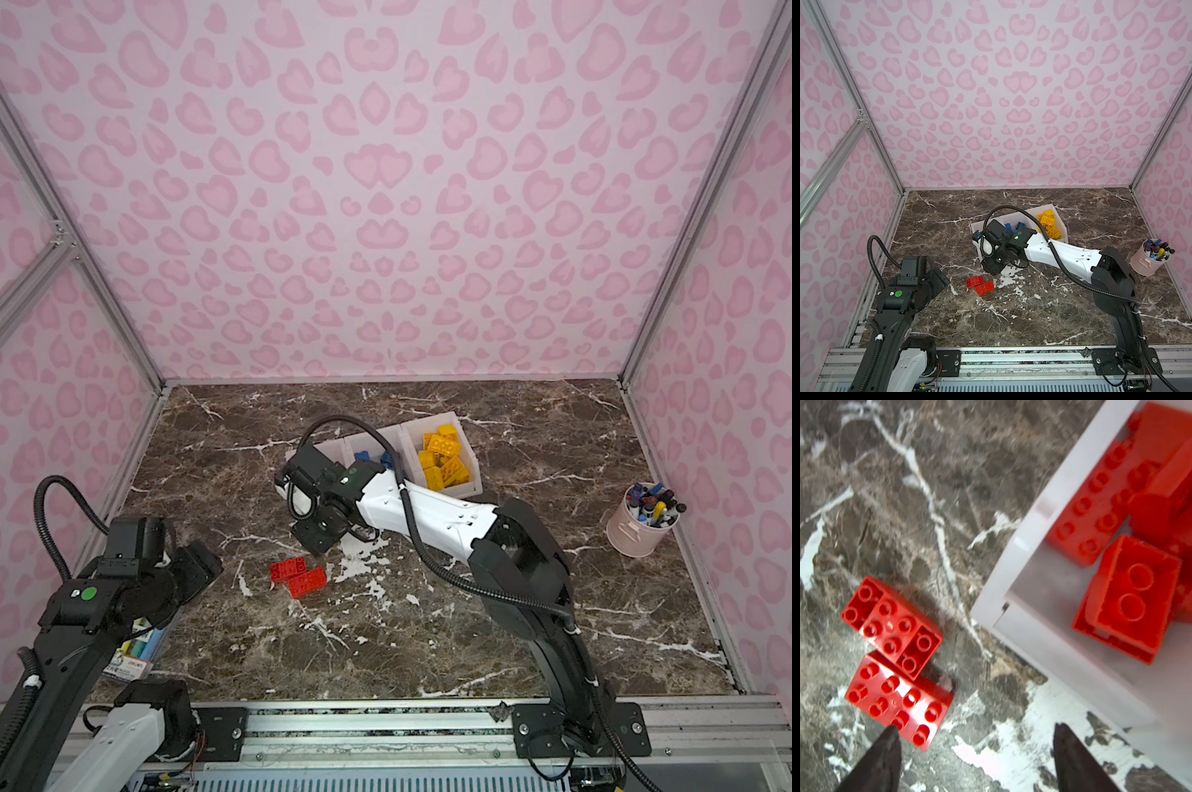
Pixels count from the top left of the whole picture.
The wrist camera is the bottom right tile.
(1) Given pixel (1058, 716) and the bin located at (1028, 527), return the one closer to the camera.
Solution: bin located at (1028, 527)
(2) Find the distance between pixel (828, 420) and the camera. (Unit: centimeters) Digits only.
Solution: 17.7
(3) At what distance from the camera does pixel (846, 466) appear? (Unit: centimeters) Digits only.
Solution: 17.8
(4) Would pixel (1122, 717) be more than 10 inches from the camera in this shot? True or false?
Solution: false
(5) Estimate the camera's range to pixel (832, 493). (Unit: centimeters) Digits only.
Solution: 17.9
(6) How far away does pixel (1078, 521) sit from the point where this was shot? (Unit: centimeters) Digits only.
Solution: 15.9
